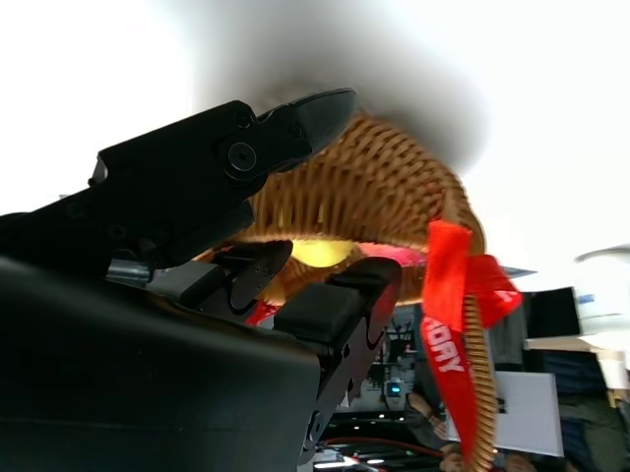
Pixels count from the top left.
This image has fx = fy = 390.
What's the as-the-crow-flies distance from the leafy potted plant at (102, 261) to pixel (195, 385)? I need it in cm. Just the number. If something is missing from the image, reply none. none
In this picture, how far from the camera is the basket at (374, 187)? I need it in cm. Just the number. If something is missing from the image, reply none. 15.6
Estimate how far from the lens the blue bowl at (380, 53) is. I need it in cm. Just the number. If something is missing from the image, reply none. none
